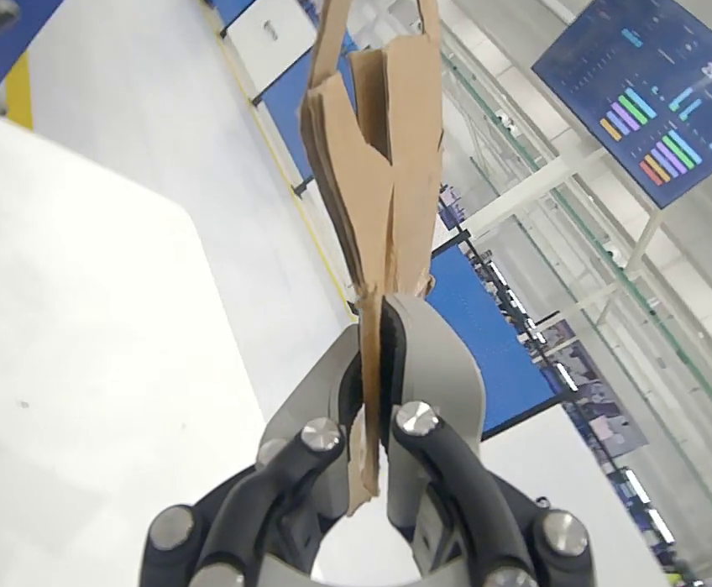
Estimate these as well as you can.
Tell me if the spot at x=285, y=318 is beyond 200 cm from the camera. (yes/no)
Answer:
Yes.
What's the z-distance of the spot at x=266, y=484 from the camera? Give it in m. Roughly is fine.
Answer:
It's 0.07 m away.
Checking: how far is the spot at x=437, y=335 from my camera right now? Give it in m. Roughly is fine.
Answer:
About 0.10 m from the camera.
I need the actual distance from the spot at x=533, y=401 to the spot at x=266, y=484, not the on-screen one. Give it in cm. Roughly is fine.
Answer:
Roughly 312 cm.
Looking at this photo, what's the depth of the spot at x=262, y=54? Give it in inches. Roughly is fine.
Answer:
The depth is 186 in.
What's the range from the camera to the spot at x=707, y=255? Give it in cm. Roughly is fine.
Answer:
406 cm, roughly.
